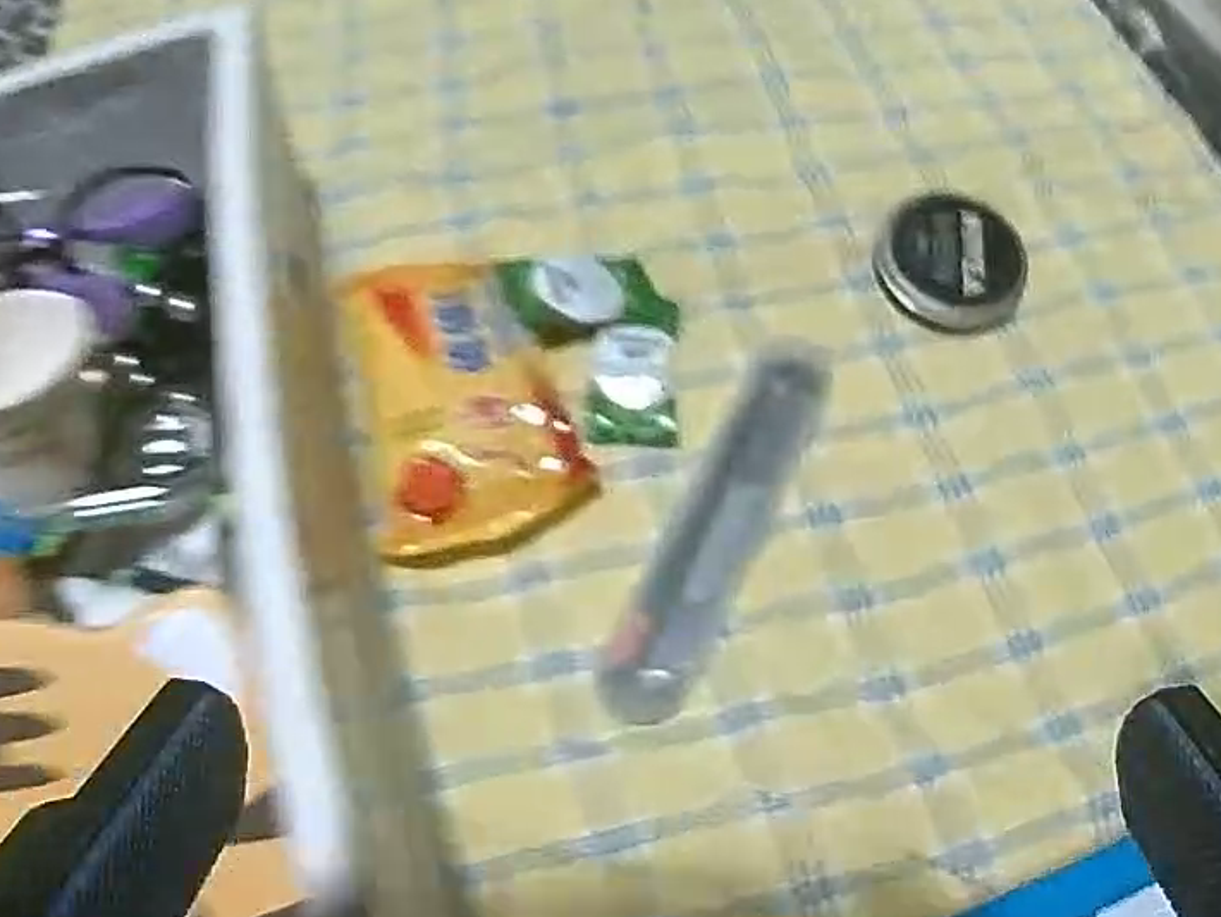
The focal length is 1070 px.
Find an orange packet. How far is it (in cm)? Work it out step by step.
Position in the image: (482, 458)
Edges: (369, 421), (558, 391)
Span in pixels = sqrt((558 - 369)^2 + (421 - 391)^2) = 191 px
Real span ≈ 6.0 cm
Distance from the camera = focal length * real span / span in pixels = 1070 * 6.0 / 191 = 33.6 cm
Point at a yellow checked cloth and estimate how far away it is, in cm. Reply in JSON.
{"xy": [692, 40], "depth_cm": 45.8}
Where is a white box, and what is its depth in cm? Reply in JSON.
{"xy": [176, 93], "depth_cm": 31.6}
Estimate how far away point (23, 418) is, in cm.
22.9
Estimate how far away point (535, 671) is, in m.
0.299
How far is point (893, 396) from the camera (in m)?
0.361
